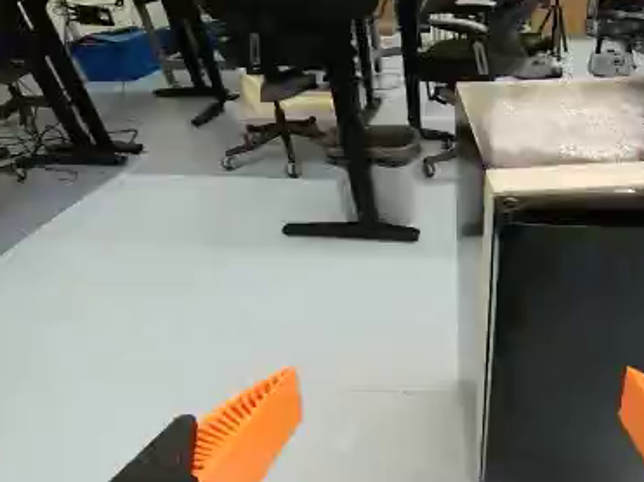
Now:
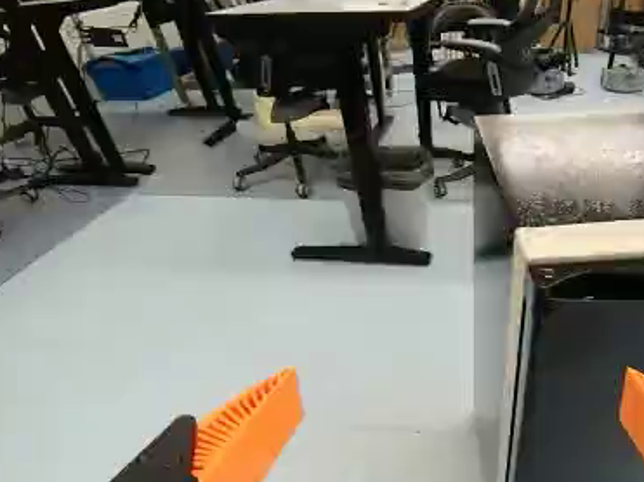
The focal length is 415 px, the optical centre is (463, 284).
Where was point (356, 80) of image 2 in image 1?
[345, 55]
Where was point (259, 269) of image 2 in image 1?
[249, 246]
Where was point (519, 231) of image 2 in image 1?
[488, 171]
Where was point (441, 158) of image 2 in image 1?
[430, 140]
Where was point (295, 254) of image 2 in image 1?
[286, 230]
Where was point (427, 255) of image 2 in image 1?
[416, 232]
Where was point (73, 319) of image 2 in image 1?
[67, 292]
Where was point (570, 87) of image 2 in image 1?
[558, 72]
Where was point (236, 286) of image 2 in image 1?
[228, 261]
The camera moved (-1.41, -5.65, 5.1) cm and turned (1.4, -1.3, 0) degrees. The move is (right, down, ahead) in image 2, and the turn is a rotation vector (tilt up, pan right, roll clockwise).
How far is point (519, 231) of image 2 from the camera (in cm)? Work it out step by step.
In image 1: (488, 171)
Lens distortion: small
With the camera's turn undone = (488, 171) rotated by (-1.4, 1.3, 0) degrees = (497, 182)
Disparity in y = 182 - 231 = -49 px
Pixels from centre = 182 - 284 = -102 px
Depth = (focal length * move down - pixels from centre * move ahead) / disparity = (415 * (-5.65) - (-102) * 5.1) / (-49) = (-2344.75 - (-520.2)) / (-49) = -1824.55 / (-49) = 37.2 cm
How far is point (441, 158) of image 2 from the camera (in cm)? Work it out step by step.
In image 1: (430, 140)
Lens distortion: small
With the camera's turn undone = (430, 140) rotated by (-1.4, 1.3, 0) degrees = (440, 151)
Disparity in y = 151 - 158 = -7 px, too small to triangulate
Depth by eye: about 239.4 cm
